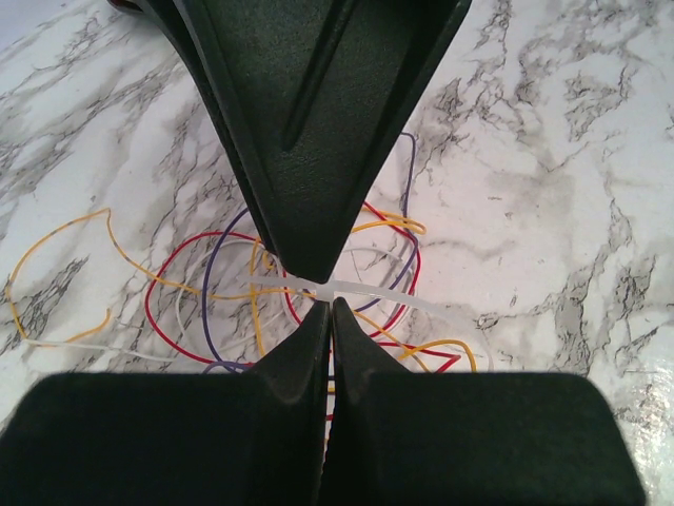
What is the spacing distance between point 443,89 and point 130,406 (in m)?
0.335

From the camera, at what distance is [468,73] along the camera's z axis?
32.6 cm

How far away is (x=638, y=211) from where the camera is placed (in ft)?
0.790

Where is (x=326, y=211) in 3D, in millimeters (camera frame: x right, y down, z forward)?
(-2, -11, 104)

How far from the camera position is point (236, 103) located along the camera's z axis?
3.60 inches

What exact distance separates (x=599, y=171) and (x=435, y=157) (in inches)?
4.05

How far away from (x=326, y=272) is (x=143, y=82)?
0.369 metres

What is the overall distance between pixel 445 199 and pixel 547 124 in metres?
0.097

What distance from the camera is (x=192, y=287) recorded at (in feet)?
0.847

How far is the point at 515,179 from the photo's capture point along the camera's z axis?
0.871 feet

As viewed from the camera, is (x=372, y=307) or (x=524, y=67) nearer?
(x=372, y=307)

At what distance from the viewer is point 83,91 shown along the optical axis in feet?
1.290

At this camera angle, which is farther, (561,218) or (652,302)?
(561,218)

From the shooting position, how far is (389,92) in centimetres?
9.9

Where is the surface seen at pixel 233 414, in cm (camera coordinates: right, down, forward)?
(-0.8, 1.2, 3.2)

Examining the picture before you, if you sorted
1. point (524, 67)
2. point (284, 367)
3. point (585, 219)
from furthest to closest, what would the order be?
point (524, 67) → point (585, 219) → point (284, 367)

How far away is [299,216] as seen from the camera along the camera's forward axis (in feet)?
0.337
